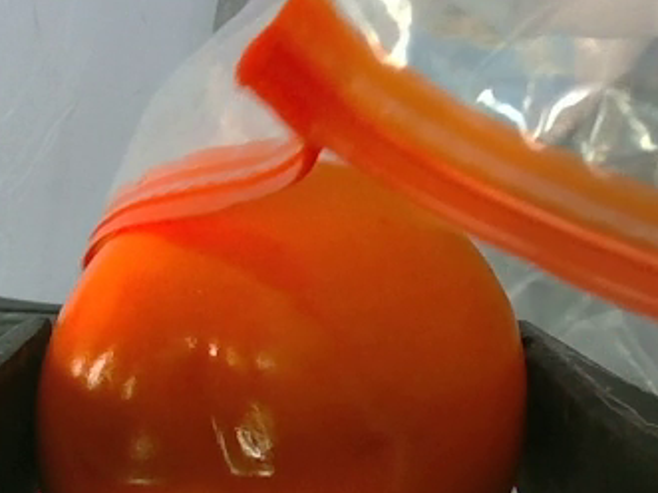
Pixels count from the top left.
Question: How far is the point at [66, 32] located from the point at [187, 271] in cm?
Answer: 68.2

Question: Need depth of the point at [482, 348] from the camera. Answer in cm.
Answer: 11.2

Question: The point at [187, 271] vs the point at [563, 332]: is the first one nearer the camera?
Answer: Yes.

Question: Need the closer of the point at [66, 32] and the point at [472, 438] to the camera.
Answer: point at [472, 438]

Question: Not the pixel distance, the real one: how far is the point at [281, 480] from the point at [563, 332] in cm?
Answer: 19.0

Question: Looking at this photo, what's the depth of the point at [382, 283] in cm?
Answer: 10.9

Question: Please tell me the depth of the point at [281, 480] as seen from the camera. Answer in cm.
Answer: 10.3

